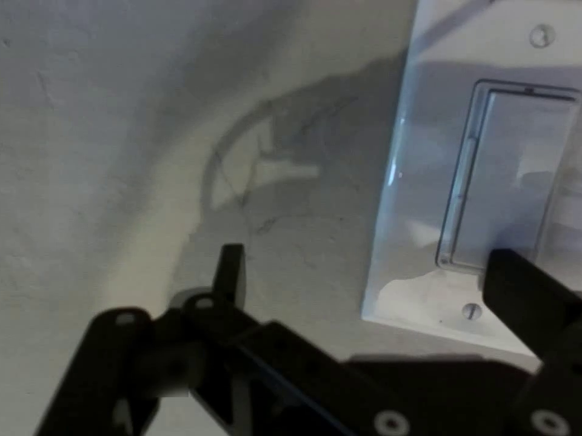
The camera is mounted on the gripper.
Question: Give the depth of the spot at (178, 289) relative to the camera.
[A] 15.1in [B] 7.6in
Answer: [B]

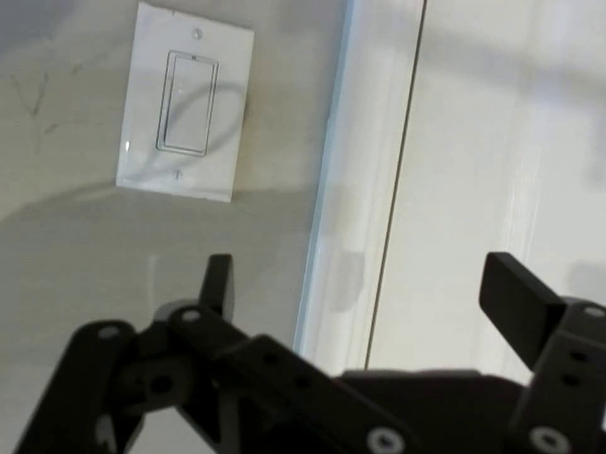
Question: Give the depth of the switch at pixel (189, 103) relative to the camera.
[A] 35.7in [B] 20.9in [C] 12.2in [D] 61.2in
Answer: [C]

